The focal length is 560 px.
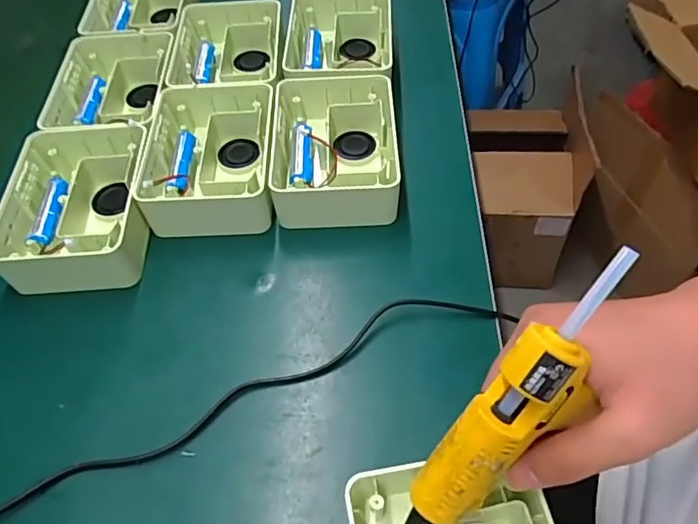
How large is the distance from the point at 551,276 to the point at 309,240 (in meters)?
0.92

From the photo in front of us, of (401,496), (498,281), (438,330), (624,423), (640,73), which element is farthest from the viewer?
(640,73)

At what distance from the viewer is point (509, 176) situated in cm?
106.7

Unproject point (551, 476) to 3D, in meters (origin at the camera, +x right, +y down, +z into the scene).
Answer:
(0.102, 0.107, 0.282)

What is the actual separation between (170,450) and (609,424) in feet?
0.86

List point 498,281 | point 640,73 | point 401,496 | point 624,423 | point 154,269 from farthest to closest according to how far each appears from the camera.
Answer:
point 640,73, point 498,281, point 154,269, point 401,496, point 624,423

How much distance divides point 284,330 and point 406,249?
0.12 meters

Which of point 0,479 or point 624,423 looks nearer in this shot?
point 624,423

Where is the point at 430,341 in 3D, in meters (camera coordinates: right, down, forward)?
(0.060, 0.058, 0.408)

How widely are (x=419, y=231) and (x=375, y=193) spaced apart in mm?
51

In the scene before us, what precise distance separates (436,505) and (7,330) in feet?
1.11

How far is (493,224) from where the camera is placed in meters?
1.12

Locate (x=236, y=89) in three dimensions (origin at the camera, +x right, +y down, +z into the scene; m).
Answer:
(-0.105, -0.161, 0.521)

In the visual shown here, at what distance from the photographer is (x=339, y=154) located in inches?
20.03

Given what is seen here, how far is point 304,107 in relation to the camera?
0.53m

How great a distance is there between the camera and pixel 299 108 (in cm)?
52.6

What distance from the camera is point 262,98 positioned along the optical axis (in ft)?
1.71

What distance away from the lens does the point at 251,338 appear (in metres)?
0.41

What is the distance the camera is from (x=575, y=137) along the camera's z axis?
1079 mm

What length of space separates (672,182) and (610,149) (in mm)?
125

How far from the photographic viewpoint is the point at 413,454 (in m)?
0.36

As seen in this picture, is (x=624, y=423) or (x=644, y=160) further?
(x=644, y=160)

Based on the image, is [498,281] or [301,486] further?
[498,281]
